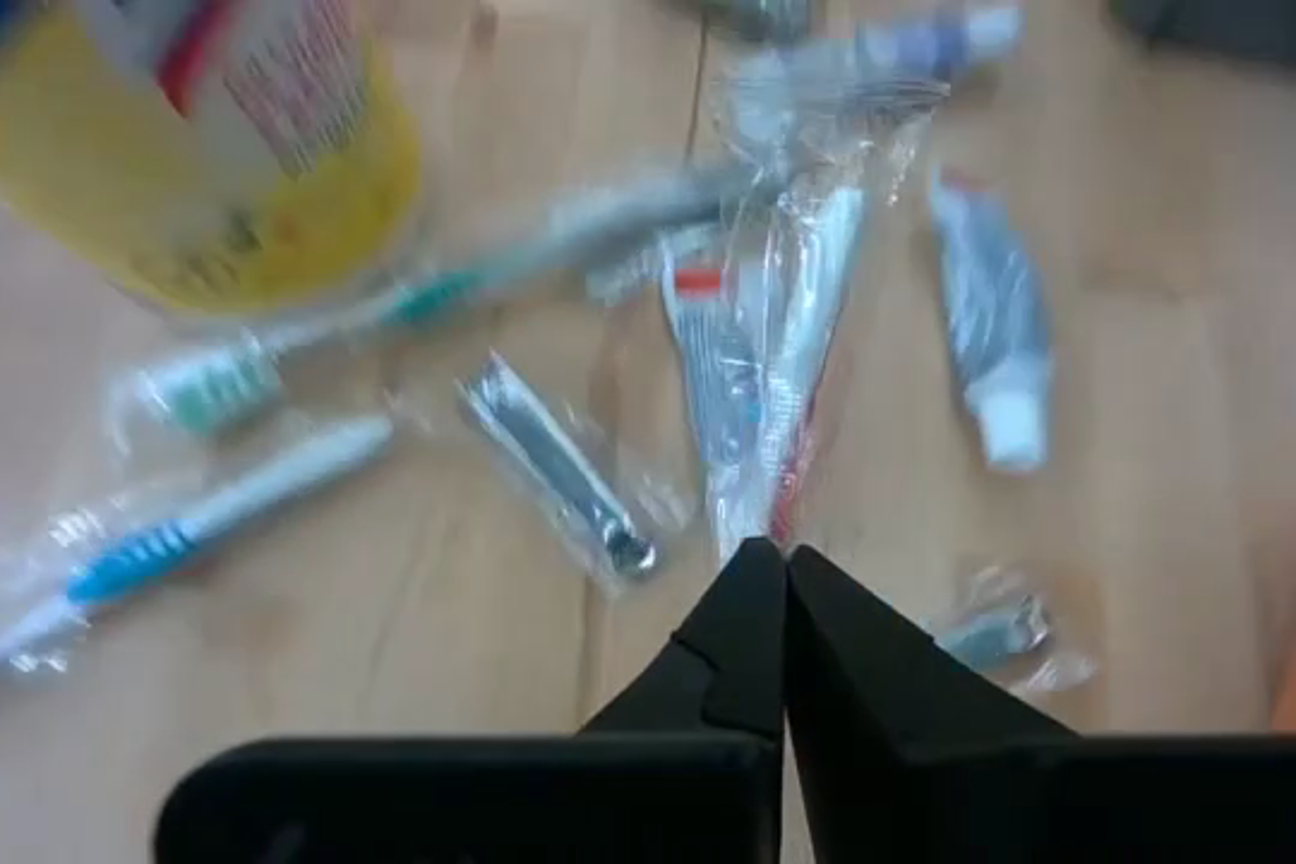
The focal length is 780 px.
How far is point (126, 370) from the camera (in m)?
0.237
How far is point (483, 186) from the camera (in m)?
0.262
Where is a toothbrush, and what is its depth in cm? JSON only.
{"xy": [217, 385], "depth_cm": 22.7}
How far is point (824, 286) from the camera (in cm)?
25.1
